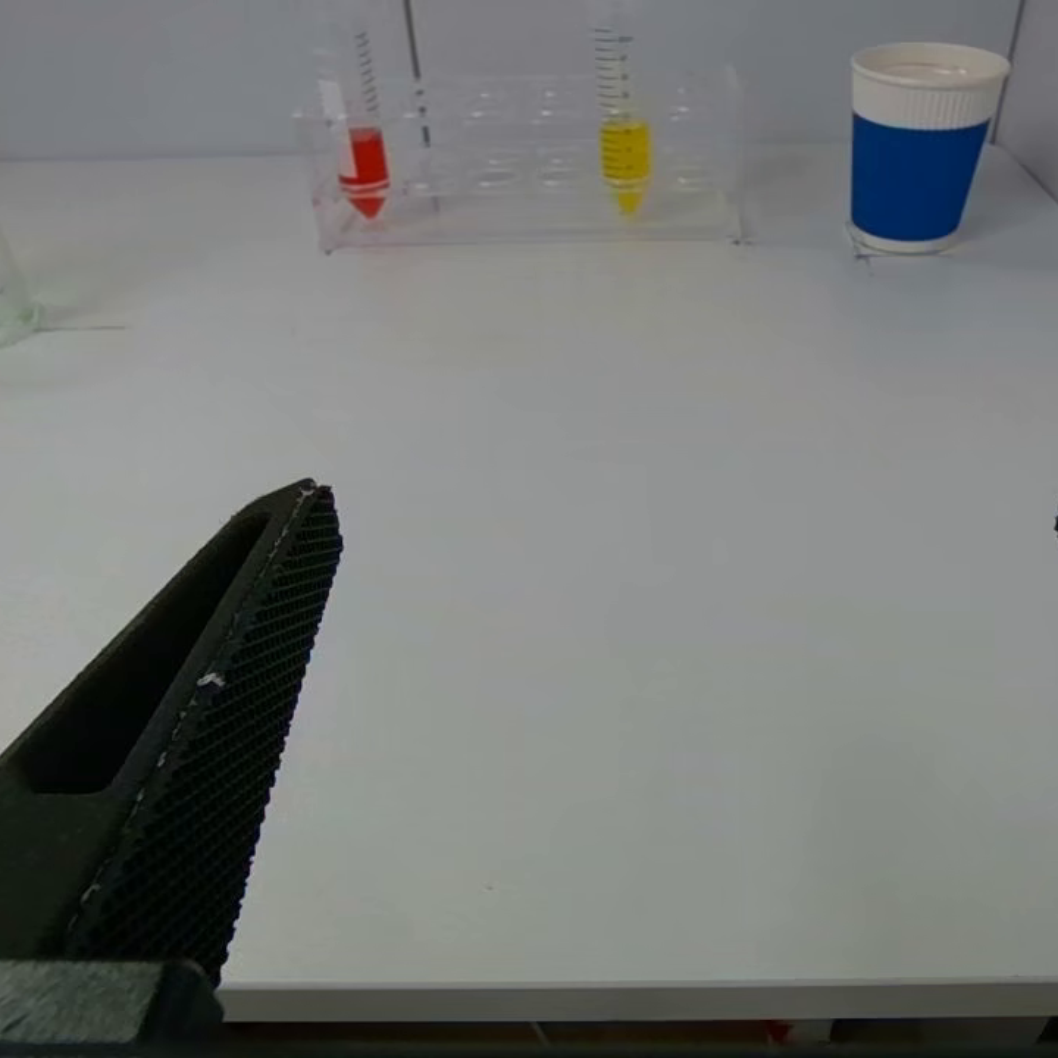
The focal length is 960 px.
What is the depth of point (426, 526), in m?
0.343
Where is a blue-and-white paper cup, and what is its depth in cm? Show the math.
Pixel: (929, 85)
Edge pixels: (853, 147), (982, 149)
Size in pixels = sqrt((982 - 853)**2 + (149 - 147)**2) = 129 px
Real size ~ 6.4 cm
Depth = focal length * real size / size in pixels = 960 * 6.4 / 129 = 47.6 cm
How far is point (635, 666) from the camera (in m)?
0.289
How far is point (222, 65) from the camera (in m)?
0.640
